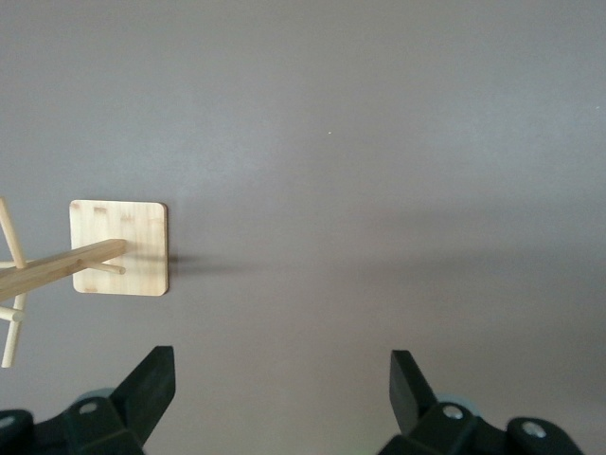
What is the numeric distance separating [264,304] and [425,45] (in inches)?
19.78

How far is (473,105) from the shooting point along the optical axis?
592 millimetres

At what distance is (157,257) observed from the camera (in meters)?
0.621

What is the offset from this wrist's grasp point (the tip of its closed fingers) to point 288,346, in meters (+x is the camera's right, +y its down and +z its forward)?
(-0.021, 0.141, 0.484)

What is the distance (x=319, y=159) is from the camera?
0.606 meters

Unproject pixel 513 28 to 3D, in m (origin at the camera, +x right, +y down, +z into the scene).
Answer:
(0.329, -0.321, 0.576)

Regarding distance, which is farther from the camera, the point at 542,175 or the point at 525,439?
the point at 542,175

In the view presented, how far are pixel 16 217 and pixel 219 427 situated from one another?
514mm

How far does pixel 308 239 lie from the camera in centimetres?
62.4

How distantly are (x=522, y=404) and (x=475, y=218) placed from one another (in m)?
0.352

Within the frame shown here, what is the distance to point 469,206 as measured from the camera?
0.613 metres

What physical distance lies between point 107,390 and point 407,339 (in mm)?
550

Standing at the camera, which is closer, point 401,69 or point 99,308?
point 401,69

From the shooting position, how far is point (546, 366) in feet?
2.124

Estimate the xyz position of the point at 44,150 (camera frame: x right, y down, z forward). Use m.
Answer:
(-0.437, -0.136, 0.609)

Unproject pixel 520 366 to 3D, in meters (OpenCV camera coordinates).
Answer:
(0.382, 0.240, 0.648)

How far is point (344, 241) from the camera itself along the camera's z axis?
2.045 ft

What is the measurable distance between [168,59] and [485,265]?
62.9 cm

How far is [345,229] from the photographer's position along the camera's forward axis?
0.621 meters

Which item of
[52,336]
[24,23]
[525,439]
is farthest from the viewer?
[52,336]

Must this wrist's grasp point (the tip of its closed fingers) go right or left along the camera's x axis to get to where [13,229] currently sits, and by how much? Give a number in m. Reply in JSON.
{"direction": "left", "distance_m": 0.293}

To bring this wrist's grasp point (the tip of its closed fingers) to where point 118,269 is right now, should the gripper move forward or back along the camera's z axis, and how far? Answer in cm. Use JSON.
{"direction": "forward", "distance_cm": 31.7}

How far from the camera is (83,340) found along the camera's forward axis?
0.652 m

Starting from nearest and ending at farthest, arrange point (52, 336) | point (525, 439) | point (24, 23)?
point (525, 439)
point (24, 23)
point (52, 336)

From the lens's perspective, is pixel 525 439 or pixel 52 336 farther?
pixel 52 336

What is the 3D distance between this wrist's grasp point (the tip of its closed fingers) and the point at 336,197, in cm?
46.9

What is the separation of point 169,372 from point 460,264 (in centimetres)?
57.3
